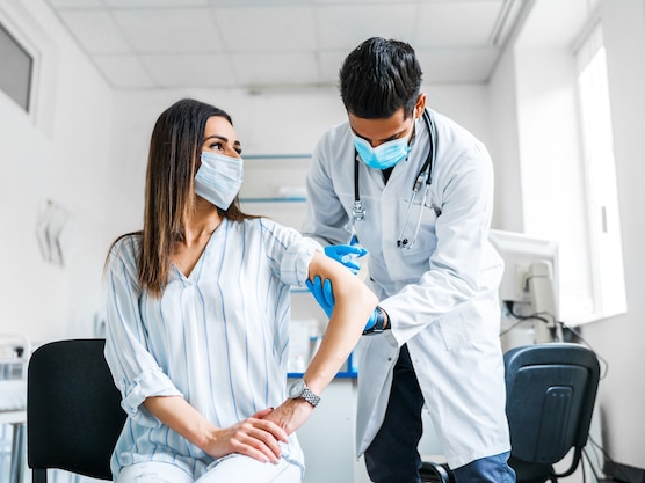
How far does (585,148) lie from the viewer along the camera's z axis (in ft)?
12.3

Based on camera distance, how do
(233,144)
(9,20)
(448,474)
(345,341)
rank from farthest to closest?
(9,20)
(448,474)
(233,144)
(345,341)

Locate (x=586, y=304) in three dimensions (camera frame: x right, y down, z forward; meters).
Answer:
(1.36, 0.32, 3.55)

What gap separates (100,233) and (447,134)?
339 cm

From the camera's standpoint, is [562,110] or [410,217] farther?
[562,110]

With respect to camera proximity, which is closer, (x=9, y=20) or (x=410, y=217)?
(x=410, y=217)

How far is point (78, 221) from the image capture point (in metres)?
4.07

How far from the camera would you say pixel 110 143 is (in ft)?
15.3

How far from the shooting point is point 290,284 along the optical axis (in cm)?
128

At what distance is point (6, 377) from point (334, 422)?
156 centimetres

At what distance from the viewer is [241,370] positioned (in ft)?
3.91

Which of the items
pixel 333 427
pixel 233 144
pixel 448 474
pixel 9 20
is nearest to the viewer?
pixel 233 144

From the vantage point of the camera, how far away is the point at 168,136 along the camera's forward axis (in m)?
1.33

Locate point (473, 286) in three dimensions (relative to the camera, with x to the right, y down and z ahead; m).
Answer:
(0.32, 0.10, 1.47)

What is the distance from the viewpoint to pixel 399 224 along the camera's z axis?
1533 mm

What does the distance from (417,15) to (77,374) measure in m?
2.97

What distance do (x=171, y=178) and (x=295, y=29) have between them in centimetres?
285

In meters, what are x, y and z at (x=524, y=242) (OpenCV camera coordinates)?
(0.81, 0.00, 2.75)

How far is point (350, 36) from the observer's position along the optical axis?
4.04m

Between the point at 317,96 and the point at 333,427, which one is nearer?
the point at 333,427

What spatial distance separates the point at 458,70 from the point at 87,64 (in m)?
2.38

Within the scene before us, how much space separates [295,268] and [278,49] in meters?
3.18

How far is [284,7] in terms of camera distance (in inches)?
146
